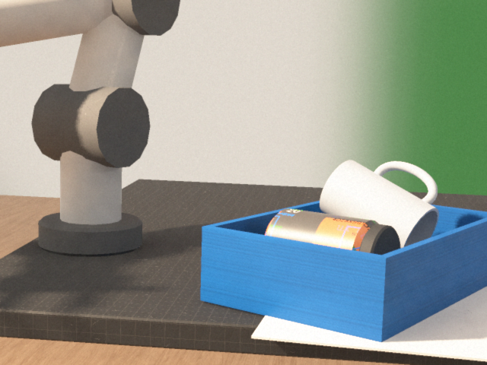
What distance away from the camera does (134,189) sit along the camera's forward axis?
159.6 cm

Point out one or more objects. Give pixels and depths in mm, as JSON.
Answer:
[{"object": "mug", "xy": [382, 199], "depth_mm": 913}]

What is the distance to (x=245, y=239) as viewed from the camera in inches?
33.02

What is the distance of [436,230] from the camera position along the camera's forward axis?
3.405ft

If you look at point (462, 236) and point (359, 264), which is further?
point (462, 236)

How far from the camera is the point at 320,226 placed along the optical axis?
86.7cm

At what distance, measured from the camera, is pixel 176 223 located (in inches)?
50.57

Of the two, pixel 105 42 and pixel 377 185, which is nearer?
pixel 377 185

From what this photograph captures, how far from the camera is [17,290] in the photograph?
90.3cm

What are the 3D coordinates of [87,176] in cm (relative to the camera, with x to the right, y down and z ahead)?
(-19.0, -0.7, 107.0)

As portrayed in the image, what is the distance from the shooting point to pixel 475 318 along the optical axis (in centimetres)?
84.7

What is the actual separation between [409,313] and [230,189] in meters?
0.852

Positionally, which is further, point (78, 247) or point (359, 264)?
point (78, 247)

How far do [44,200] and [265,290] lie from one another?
5012mm

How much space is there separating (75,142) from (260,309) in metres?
0.351

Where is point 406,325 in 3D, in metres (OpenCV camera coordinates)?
(0.149, 0.131, 0.804)

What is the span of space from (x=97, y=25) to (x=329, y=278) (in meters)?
0.478

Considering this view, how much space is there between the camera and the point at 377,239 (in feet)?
2.733
